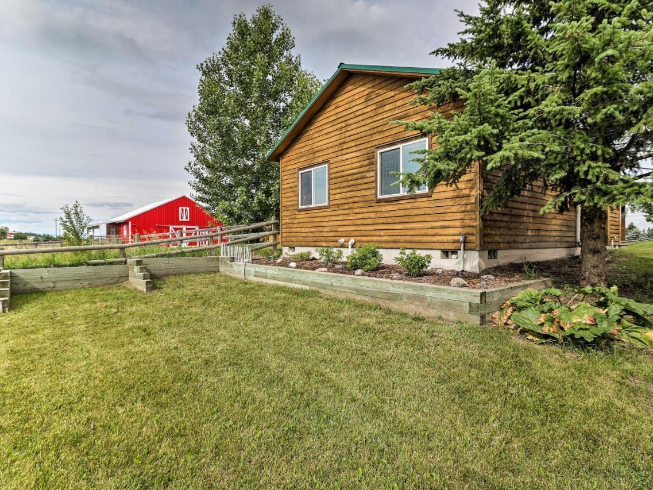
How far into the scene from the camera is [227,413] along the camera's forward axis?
2361 millimetres

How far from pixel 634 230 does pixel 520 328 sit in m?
20.1

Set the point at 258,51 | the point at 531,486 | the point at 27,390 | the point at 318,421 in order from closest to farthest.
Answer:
the point at 531,486, the point at 318,421, the point at 27,390, the point at 258,51

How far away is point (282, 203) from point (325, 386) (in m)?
8.75

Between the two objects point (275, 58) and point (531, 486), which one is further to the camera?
point (275, 58)

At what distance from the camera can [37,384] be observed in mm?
2964

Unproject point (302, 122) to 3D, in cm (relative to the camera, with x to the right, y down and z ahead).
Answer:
(-76, -401, 970)

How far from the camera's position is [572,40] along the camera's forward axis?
3462 millimetres

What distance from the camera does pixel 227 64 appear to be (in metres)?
18.9

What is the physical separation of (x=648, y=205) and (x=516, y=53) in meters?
3.24

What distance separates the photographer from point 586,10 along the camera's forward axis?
3.77 metres

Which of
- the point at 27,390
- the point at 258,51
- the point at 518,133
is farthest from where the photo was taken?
the point at 258,51

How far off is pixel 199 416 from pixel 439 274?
475 centimetres

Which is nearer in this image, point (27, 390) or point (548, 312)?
point (27, 390)

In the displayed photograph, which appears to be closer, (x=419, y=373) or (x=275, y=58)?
(x=419, y=373)

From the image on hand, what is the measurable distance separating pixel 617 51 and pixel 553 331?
3356 mm

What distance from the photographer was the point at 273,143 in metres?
17.8

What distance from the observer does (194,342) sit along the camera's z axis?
155 inches

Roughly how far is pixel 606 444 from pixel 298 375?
7.92ft

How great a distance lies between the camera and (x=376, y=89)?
24.8 feet

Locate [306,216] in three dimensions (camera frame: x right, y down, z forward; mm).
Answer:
(-639, -928, 9790)

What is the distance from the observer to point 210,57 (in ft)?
61.4

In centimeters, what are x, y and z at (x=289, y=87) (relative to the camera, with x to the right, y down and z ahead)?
(-227, -989, 1874)
